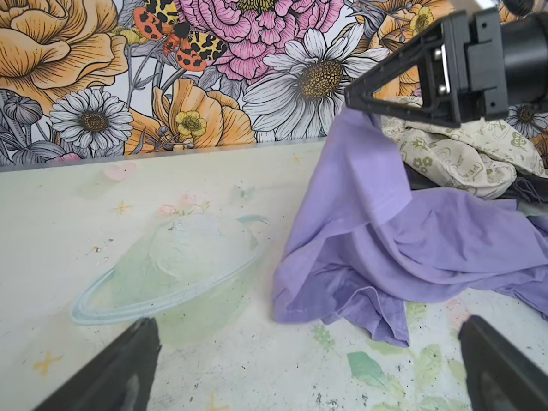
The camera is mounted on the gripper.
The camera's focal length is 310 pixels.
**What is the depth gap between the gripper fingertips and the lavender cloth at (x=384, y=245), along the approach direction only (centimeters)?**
21.2

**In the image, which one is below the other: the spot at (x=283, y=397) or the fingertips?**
the spot at (x=283, y=397)

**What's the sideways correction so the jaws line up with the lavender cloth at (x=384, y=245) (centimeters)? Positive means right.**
8.6

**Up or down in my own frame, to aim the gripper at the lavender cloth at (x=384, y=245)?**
down

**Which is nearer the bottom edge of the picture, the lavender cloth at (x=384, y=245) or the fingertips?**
the fingertips

